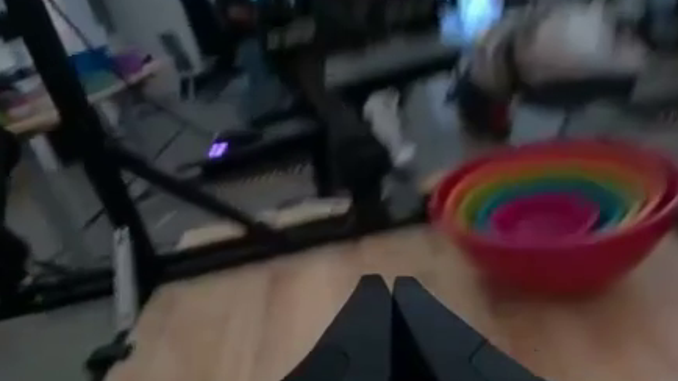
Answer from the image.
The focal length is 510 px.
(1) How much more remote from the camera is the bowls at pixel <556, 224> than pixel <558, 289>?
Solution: 83 mm.
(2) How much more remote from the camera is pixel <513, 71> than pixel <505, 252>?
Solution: 1798 mm.
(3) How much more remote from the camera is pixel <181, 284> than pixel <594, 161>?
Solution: 160 mm.
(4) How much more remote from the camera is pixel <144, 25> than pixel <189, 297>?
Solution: 3910 mm.
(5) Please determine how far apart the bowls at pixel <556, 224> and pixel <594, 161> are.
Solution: 90 mm.
